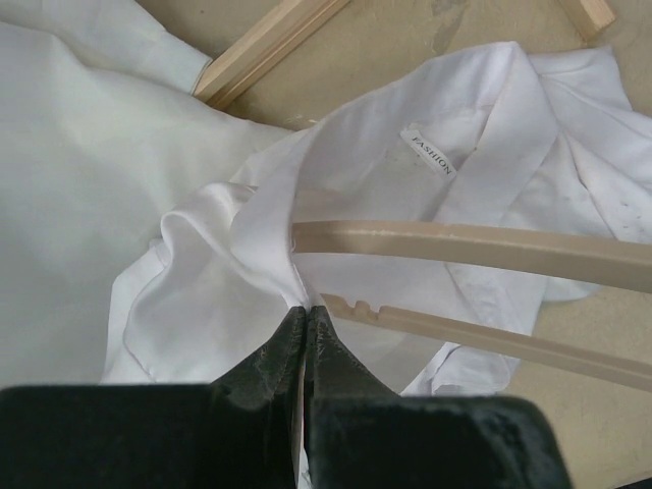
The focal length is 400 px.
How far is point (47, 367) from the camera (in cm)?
27.1
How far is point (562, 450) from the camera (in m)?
0.318
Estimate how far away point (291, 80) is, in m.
0.326
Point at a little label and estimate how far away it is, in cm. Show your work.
Position in the image: (426, 150)
Edges: (406, 130), (454, 177)
Size in the image = √((454 - 406)² + (177 - 130)²) = 67 px
Real size ≈ 4.4 cm
Depth = focal length × real size / size in the image = 400 × 4.4 / 67 = 26.3 cm
